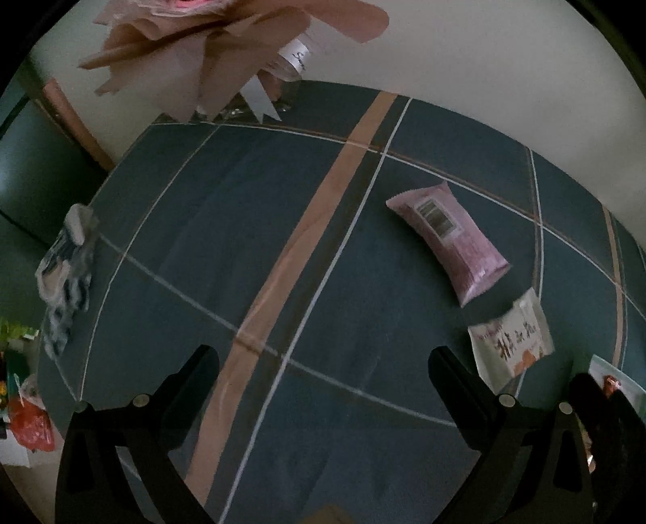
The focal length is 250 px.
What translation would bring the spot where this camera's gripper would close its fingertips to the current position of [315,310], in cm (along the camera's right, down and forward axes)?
(-0.4, -0.9, 5.7)

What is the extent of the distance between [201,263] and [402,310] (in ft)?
0.589

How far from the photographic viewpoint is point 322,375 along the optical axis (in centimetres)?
17.1

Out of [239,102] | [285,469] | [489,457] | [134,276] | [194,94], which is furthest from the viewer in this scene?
[239,102]

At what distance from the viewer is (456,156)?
0.230 metres

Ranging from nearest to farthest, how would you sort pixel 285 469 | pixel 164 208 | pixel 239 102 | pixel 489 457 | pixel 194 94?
pixel 489 457 < pixel 285 469 < pixel 194 94 < pixel 164 208 < pixel 239 102

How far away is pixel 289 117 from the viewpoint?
27.1 cm

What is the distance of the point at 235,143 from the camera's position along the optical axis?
26.3 cm

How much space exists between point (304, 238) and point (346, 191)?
62 millimetres

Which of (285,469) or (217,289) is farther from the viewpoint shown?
(217,289)

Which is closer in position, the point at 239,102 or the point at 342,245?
the point at 342,245

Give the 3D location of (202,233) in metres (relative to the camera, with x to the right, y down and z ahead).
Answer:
(-0.117, -0.042, 0.221)

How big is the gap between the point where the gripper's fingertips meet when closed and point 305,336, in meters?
0.054

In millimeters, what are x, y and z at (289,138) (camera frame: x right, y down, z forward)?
(-38, -160, 255)

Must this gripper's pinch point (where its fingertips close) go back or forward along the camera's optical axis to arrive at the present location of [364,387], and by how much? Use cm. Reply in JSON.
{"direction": "forward", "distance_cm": 3.6}

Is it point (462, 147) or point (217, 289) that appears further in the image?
point (462, 147)

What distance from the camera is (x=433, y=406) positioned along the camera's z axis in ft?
0.509

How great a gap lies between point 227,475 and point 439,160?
367mm

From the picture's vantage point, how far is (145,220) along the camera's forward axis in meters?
0.239

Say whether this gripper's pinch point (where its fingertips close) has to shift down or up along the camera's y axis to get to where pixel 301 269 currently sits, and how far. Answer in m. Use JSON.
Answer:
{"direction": "up", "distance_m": 0.041}

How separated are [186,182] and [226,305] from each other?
168mm

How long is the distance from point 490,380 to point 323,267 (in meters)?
0.165

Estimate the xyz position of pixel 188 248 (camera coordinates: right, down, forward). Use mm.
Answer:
(-130, -28, 218)

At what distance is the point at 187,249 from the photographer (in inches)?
8.57

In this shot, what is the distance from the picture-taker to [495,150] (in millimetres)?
232

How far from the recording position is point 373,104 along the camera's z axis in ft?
0.886

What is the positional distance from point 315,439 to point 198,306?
5.75 inches
